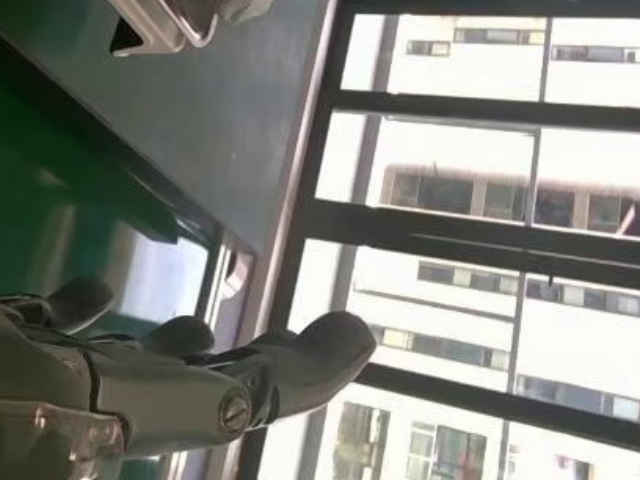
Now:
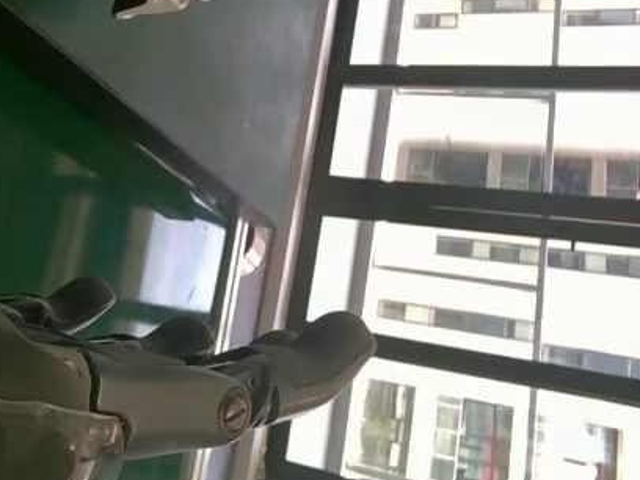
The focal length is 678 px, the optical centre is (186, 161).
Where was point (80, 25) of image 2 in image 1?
[77, 59]
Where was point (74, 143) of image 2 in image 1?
[63, 168]
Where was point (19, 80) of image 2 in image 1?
[13, 106]
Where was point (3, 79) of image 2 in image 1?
out of view
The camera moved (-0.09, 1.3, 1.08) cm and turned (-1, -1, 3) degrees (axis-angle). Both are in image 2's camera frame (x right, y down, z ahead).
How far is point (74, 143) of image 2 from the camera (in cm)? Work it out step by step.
Match in image 1: (63, 168)
Lens distortion: small
Without the rotation = (63, 168) rotated by (1, 1, -3) degrees = (75, 162)
Disparity in y = 162 - 143 = 19 px
Pixels from centre = 162 - 161 = 1 px
Depth = (focal length * move down - pixels from centre * move ahead) / disparity = (678 * 1.3 - 1 * 1.08) / 19 = (881.4 - 1.08) / 19 = 880.32 / 19 = 46.3 cm
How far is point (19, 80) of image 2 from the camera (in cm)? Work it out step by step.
Match in image 1: (13, 106)
Lens distortion: small
Without the rotation = (13, 106) rotated by (1, 1, -3) degrees = (22, 103)
Disparity in y = 103 - 80 = 23 px
Pixels from centre = 103 - 161 = -58 px
Depth = (focal length * move down - pixels from centre * move ahead) / disparity = (678 * 1.3 - (-58) * 1.08) / 23 = (881.4 - (-62.64)) / 23 = 944.04 / 23 = 41.0 cm
